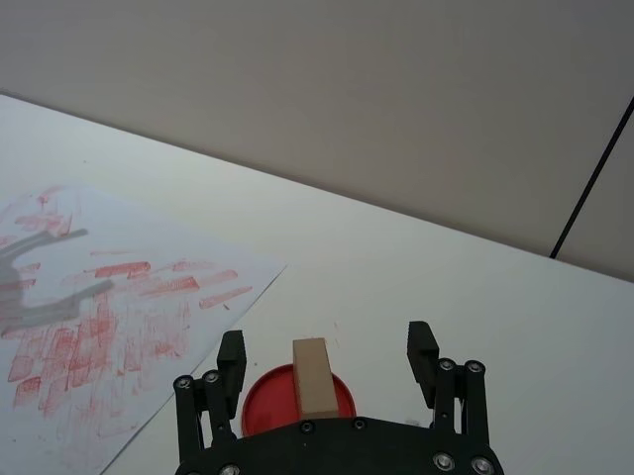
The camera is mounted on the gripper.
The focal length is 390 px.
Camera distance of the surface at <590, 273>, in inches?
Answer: 13.2
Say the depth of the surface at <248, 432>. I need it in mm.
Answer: 201
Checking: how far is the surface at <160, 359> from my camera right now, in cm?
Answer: 24.8
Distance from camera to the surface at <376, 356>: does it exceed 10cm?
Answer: Yes.
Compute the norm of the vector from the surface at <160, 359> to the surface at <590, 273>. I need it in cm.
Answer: 35.3
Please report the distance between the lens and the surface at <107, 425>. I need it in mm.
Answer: 212
